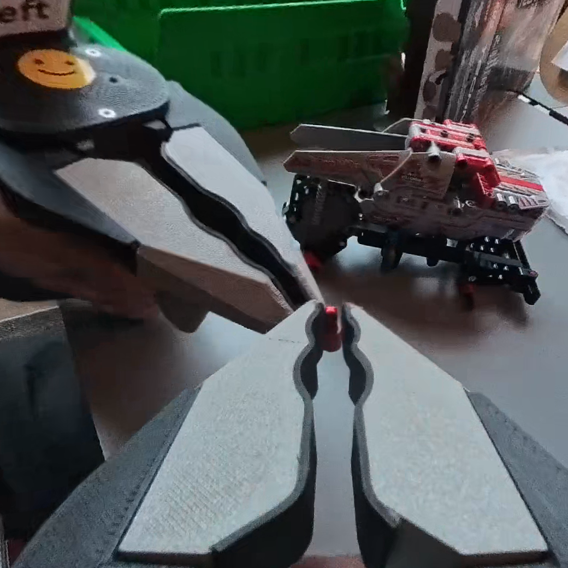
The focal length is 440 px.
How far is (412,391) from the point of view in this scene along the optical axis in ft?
0.297

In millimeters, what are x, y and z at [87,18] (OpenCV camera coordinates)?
(-192, -259, 522)

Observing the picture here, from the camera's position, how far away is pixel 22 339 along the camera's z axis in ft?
1.337

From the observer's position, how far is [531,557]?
0.179 ft

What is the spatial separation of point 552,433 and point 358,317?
0.577ft

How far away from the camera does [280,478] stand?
0.072m

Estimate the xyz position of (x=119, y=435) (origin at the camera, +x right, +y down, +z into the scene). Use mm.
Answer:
(-78, 76, 216)

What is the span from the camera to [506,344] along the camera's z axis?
267 mm

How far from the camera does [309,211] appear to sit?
29.9cm

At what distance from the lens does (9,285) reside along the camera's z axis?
0.258 meters

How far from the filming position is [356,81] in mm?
506

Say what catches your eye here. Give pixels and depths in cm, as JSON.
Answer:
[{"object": "half-built model", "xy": [412, 200], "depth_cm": 26.3}]
